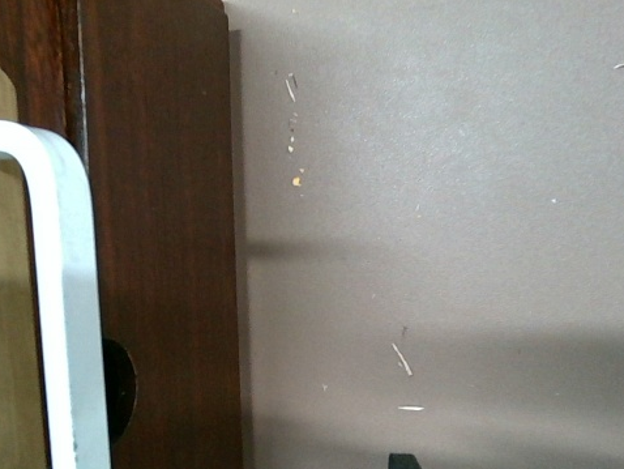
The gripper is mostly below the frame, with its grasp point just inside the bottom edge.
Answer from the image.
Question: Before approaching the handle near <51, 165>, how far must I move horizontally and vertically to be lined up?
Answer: left 4 centimetres / up 9 centimetres

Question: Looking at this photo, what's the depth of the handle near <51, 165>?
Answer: roughly 12 centimetres

